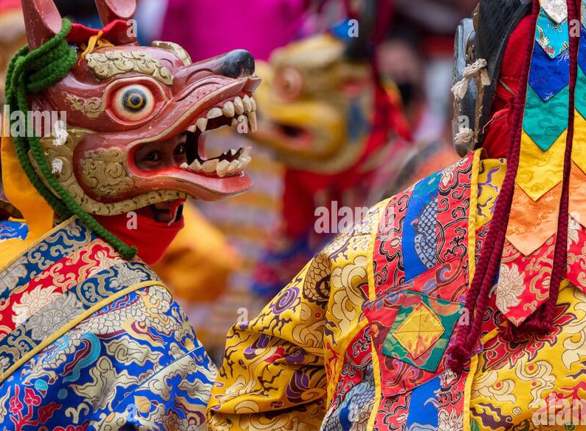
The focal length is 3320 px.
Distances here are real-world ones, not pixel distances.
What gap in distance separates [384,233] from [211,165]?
2.65ft

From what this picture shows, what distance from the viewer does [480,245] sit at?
267 inches

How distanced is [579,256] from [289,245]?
7118 mm

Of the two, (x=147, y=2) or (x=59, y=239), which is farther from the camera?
(x=147, y=2)

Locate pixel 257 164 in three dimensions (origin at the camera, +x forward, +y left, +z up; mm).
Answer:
(15009, 162, 230)

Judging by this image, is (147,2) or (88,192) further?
(147,2)

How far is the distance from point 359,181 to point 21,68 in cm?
608

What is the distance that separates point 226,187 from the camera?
769 cm

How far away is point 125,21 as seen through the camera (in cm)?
789

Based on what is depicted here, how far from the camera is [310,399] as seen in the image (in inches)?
291

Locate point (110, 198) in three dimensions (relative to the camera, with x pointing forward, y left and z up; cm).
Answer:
(762, 42, 4)

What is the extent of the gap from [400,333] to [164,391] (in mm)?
648

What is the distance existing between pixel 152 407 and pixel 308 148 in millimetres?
6262

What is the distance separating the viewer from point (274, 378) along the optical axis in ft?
23.8

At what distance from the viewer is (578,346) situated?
21.2 feet

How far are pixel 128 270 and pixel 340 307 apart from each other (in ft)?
2.34

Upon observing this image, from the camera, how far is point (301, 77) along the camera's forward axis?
13.4 meters

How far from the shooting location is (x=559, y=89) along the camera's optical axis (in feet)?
21.7

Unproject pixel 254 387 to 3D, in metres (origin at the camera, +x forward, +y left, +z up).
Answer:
(7.24, 0.08, -0.37)

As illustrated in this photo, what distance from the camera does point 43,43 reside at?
7525mm
